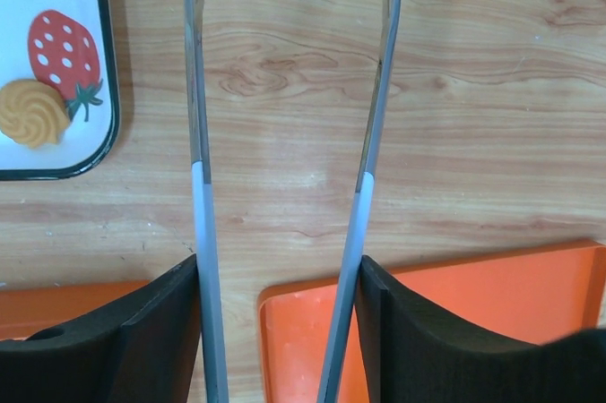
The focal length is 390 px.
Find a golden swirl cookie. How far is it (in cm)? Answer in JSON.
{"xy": [31, 118], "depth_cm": 23.2}
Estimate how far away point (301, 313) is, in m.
0.323
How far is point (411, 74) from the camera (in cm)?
28.1
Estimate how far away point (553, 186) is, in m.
0.330
